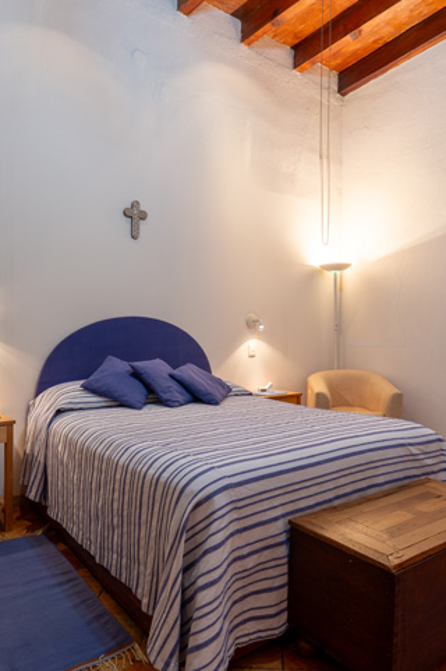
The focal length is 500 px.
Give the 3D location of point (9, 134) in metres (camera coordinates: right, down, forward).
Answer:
(-1.33, -1.24, 3.16)

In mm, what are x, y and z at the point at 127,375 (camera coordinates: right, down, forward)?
(-596, 256, 3114)

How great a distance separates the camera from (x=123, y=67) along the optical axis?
3635mm

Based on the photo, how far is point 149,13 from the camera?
379cm

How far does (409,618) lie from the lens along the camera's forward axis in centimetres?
137

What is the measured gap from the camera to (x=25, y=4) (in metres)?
3.24

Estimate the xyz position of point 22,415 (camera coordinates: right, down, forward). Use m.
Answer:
(-1.27, 0.51, 3.17)

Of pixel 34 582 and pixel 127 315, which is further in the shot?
pixel 127 315

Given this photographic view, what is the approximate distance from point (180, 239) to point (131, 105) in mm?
1004

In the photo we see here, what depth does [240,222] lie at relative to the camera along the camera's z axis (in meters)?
4.26

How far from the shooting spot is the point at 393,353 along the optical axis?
4404 mm

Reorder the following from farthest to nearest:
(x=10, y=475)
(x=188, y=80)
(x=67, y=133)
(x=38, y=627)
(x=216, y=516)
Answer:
(x=188, y=80) → (x=67, y=133) → (x=10, y=475) → (x=38, y=627) → (x=216, y=516)

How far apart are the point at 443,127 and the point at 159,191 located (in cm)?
237

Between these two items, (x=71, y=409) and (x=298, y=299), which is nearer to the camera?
(x=71, y=409)

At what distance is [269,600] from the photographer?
1.64 metres

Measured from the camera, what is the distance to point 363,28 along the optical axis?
414 centimetres

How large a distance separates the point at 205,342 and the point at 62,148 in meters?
1.72

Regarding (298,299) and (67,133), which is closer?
(67,133)

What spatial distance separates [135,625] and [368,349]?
3394 millimetres

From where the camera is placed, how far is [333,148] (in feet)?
16.3

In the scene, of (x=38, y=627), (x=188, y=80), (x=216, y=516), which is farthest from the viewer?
(x=188, y=80)

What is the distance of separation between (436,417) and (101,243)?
2978 mm

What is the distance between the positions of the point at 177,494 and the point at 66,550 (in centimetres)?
135
